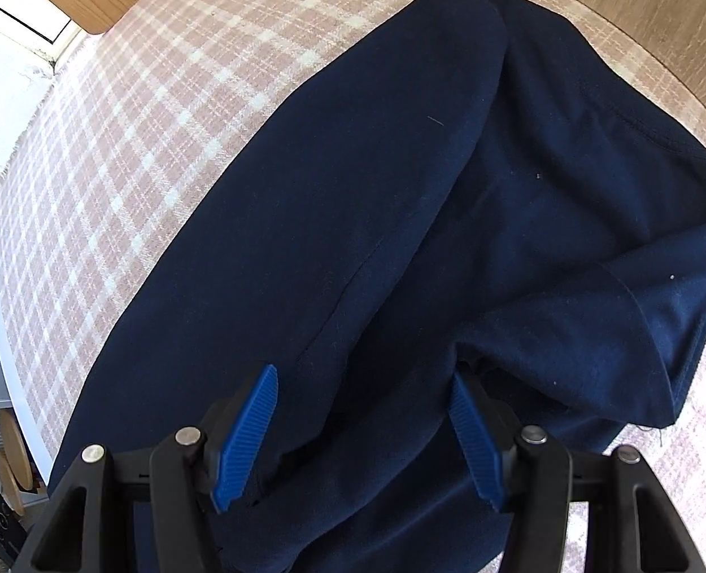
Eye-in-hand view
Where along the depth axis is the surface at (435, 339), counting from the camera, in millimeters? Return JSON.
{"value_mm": 128}
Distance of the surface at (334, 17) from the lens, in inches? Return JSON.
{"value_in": 6}
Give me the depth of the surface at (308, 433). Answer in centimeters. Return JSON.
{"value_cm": 13}
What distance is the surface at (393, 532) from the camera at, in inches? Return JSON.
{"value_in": 5}
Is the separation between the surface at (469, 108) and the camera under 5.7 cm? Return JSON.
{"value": false}
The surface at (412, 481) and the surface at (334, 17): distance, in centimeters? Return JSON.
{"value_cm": 24}
